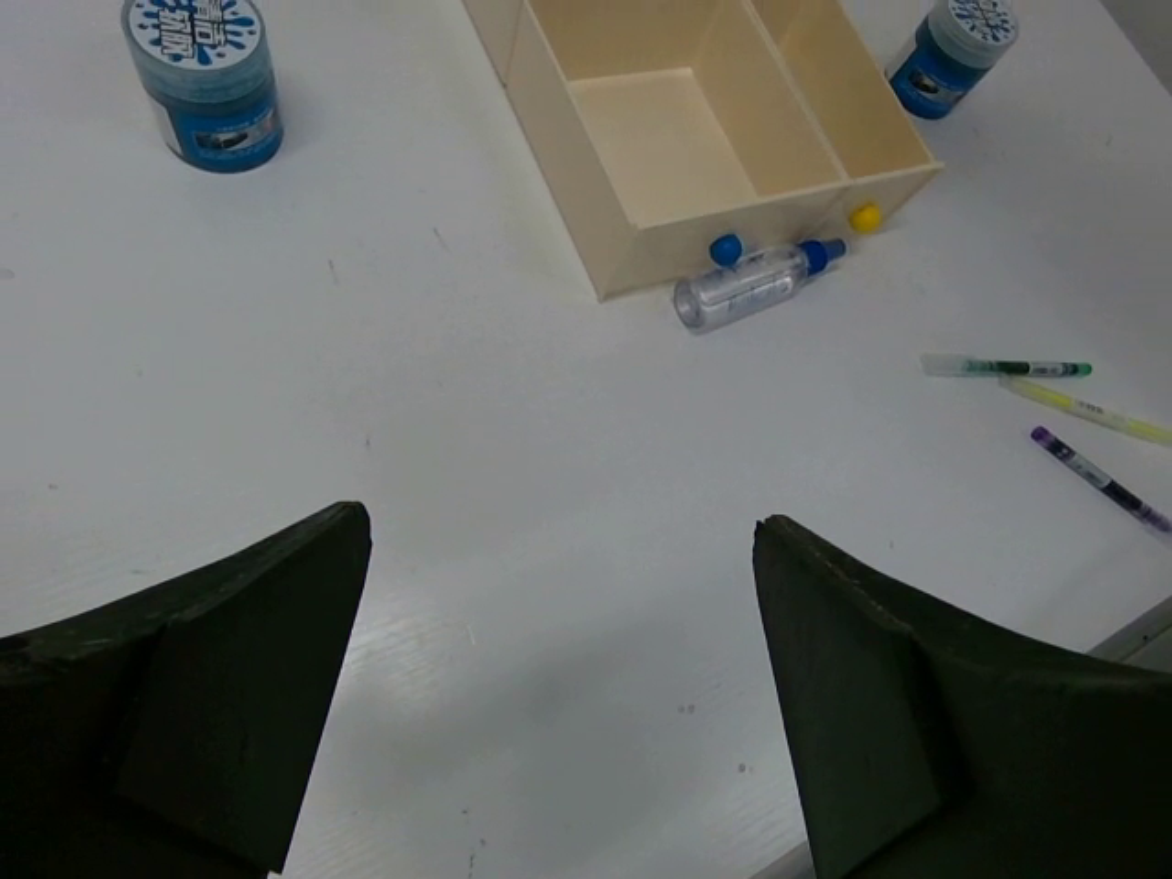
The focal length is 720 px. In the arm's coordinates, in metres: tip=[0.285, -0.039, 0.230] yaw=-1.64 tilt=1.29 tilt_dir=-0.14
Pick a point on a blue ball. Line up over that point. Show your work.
Blue ball: pixel (726, 251)
Spot straight below the gripper: (462, 651)
Offset right in the picture ≈ 0.133 m
Offset up in the picture ≈ 0.227 m
Picture right, in the arm's axes = (cos(yaw), sin(yaw)) = (cos(-1.64), sin(-1.64)) = (-0.069, -0.998)
Picture up, in the arm's axes = (-sin(yaw), cos(yaw)) = (0.998, -0.069)
Move = offset right × picture right + offset up × picture up = 0.133 × (-0.069, -0.998) + 0.227 × (0.998, -0.069) = (0.217, -0.148) m
Target = tip + move = (0.285, -0.039) + (0.217, -0.148) = (0.502, -0.187) m
Length of the move = √(0.217² + (-0.148)²) = 0.263 m
Lined up before moving (within 0.02 m)? 0.263 ≥ 0.02, so no
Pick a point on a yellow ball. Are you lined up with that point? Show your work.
Yellow ball: pixel (868, 218)
Spot straight below the gripper: (462, 651)
Offset right in the picture ≈ 0.236 m
Offset up in the picture ≈ 0.273 m
Picture right, in the arm's axes = (cos(yaw), sin(yaw)) = (cos(-1.64), sin(-1.64)) = (-0.069, -0.998)
Picture up, in the arm's axes = (-sin(yaw), cos(yaw)) = (0.998, -0.069)
Move = offset right × picture right + offset up × picture up = 0.236 × (-0.069, -0.998) + 0.273 × (0.998, -0.069) = (0.256, -0.254) m
Target = tip + move = (0.285, -0.039) + (0.256, -0.254) = (0.541, -0.293) m
Length of the move = √(0.256² + (-0.254)²) = 0.361 m
Lined up (within 0.02 m)? 0.361 ≥ 0.02, so no
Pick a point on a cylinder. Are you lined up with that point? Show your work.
Cylinder: pixel (202, 55)
Spot straight below the gripper: (462, 651)
Offset right in the picture ≈ -0.150 m
Offset up in the picture ≈ 0.260 m
Picture right, in the arm's axes = (cos(yaw), sin(yaw)) = (cos(-1.64), sin(-1.64)) = (-0.069, -0.998)
Picture up, in the arm's axes = (-sin(yaw), cos(yaw)) = (0.998, -0.069)
Move = offset right × picture right + offset up × picture up = -0.150 × (-0.069, -0.998) + 0.260 × (0.998, -0.069) = (0.270, 0.132) m
Target = tip + move = (0.285, -0.039) + (0.270, 0.132) = (0.555, 0.093) m
Length of the move = √(0.270² + 0.132²) = 0.301 m
Lined up (within 0.02 m)? 0.301 ≥ 0.02, so no
